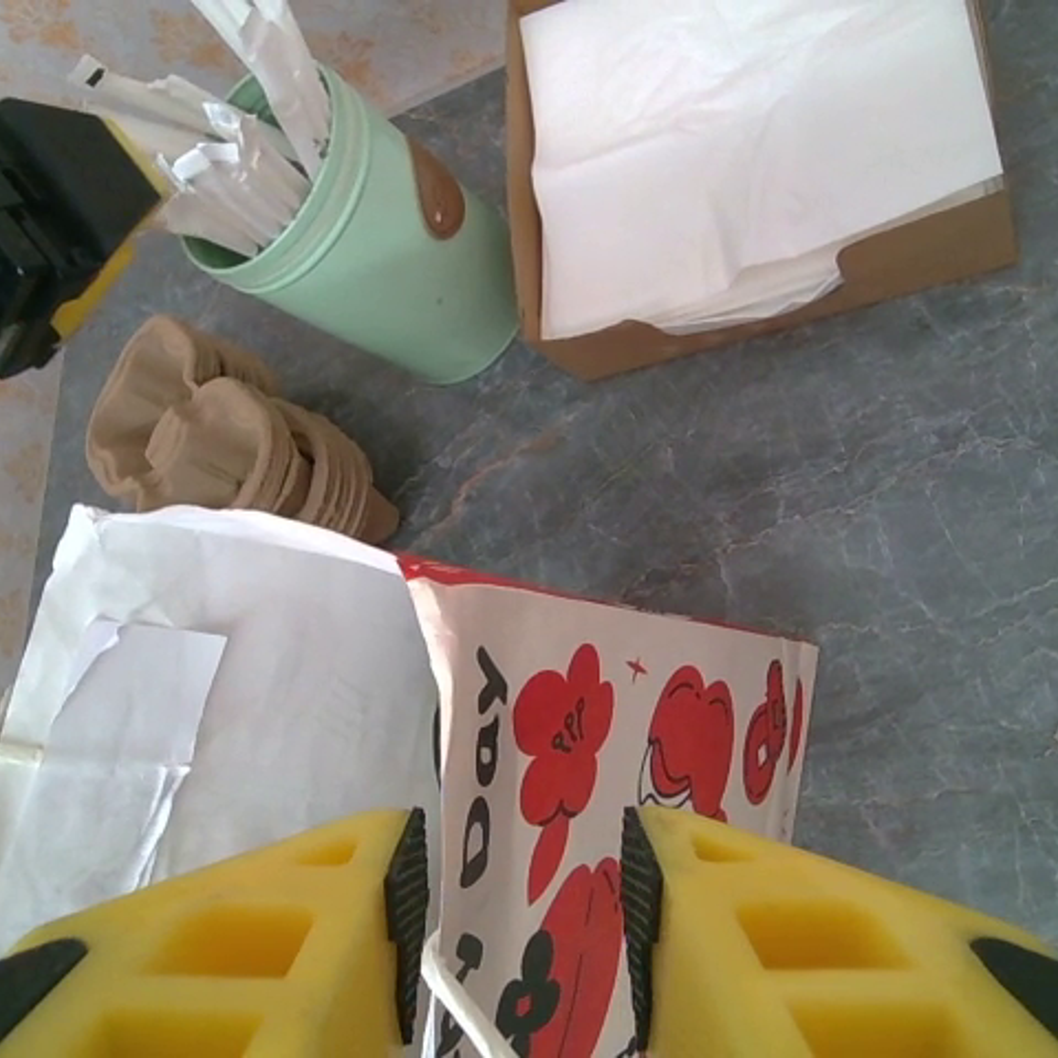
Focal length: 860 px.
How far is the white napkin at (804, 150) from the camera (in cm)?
39.4
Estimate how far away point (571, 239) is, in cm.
41.6
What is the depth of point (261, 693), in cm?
26.6
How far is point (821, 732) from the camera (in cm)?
35.6
